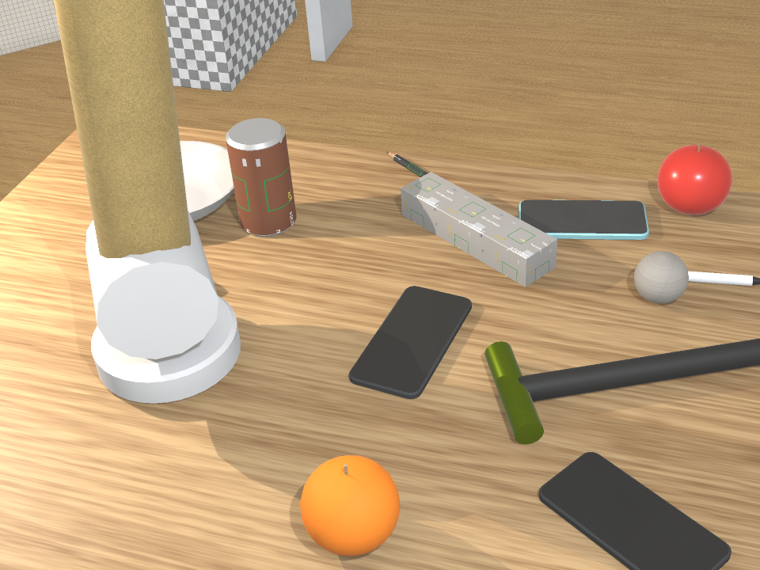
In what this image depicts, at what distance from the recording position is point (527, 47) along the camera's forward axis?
3420 millimetres

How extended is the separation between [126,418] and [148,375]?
0.047m

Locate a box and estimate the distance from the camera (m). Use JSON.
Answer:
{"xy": [480, 229], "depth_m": 1.126}

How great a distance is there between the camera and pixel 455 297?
3.564 feet

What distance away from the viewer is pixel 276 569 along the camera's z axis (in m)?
0.842

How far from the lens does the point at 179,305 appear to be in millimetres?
948

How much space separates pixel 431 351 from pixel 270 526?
24.7 centimetres

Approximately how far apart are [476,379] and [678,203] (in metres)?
0.339

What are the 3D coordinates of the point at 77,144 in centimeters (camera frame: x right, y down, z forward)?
(-40.4, -18.8, 140.0)

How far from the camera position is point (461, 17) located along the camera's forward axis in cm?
363.6

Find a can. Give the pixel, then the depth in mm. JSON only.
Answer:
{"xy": [261, 176], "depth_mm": 1152}

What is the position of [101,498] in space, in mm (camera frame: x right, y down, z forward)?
(-242, 186, 912)

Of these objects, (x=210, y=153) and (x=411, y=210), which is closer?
(x=411, y=210)

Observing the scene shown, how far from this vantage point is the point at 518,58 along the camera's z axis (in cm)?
336.2

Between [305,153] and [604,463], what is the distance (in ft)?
2.043

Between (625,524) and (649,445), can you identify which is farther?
(649,445)

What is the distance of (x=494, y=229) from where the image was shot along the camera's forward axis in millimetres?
1123

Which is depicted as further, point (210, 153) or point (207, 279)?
point (210, 153)

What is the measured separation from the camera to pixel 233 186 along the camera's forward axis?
1187 millimetres
